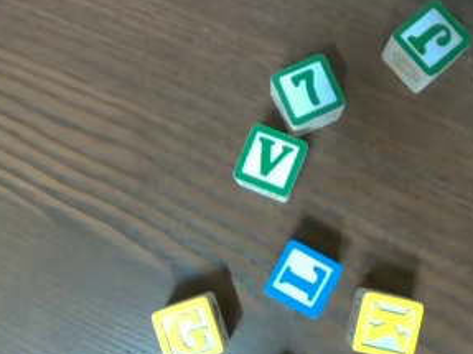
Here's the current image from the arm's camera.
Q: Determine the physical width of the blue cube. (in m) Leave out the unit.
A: 0.030
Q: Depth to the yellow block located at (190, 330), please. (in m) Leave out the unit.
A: 0.268
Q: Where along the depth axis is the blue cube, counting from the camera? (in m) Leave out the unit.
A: 0.265
